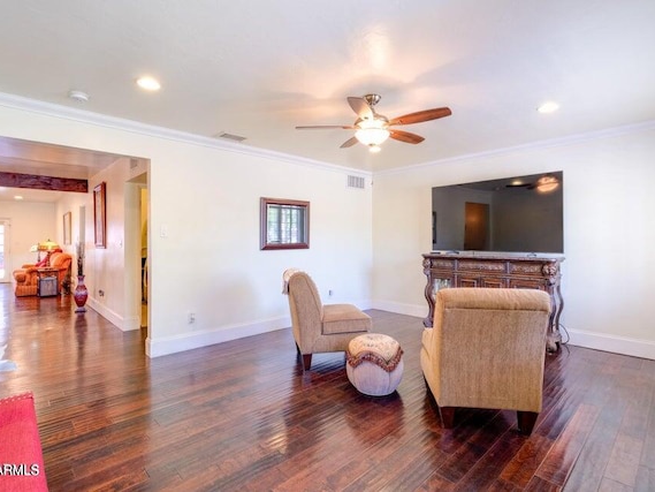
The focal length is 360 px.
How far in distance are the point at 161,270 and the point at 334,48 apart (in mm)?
2954

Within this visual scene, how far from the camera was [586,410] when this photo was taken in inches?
104

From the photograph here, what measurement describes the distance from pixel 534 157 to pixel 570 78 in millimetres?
2027

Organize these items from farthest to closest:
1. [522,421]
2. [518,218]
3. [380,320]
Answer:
[380,320] → [518,218] → [522,421]

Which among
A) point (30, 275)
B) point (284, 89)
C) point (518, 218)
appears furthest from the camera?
point (30, 275)

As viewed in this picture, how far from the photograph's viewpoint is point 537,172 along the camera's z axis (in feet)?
14.8

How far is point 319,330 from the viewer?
340 centimetres

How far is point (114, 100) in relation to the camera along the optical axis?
3057 mm

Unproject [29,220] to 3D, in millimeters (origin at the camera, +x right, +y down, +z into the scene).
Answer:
(-8976, -761, 10705)

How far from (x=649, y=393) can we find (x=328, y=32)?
3684 mm

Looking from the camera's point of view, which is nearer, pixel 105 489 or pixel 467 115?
pixel 105 489

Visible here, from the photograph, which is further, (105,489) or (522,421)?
(522,421)

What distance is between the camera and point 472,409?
2.69 m

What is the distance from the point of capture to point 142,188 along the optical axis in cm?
510

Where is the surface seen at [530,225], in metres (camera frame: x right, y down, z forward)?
(2.47, -0.25, 4.36)

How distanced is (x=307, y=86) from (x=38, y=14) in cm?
165

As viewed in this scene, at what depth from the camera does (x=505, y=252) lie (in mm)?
4609

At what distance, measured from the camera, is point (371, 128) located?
2.85 m

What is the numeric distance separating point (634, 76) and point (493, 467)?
291 cm

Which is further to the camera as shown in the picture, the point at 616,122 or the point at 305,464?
the point at 616,122

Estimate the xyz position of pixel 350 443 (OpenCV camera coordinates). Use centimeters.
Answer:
(14, 123, 223)

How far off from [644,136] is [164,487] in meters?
5.21

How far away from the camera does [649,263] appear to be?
3.78 m
